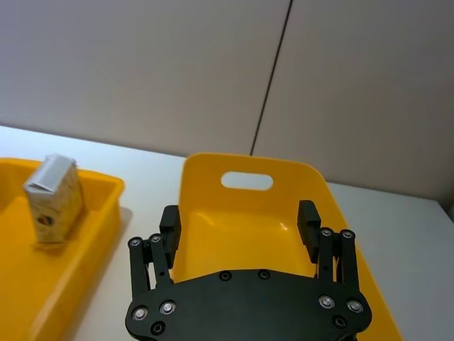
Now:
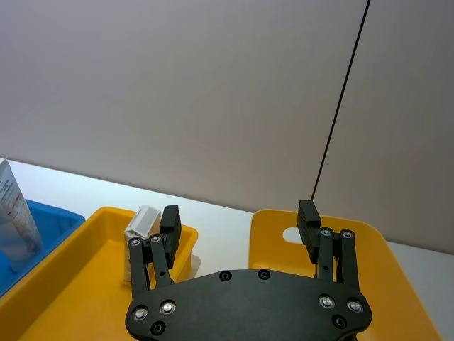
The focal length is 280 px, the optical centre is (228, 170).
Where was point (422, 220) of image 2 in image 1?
[359, 160]
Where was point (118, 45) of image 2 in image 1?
out of view
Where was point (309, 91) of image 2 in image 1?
[249, 15]
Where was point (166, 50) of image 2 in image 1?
out of view
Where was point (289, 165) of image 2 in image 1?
[229, 105]
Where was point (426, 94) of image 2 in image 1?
[372, 23]
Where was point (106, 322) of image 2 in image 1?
[15, 291]
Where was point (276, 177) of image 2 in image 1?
[215, 119]
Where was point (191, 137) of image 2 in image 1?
[114, 72]
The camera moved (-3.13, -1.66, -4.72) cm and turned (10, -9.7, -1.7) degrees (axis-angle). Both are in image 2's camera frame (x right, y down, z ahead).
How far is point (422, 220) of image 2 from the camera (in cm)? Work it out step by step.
Same point in image 1: (359, 160)
Lens distortion: small
Without the rotation = (359, 160) rotated by (-10, 9.7, 1.7) degrees = (424, 216)
Disparity in y = 216 - 220 = -4 px, too small to triangulate
Depth: about 56.3 cm
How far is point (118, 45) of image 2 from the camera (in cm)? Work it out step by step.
Same point in image 1: out of view, so can't triangulate
Depth: about 50.0 cm
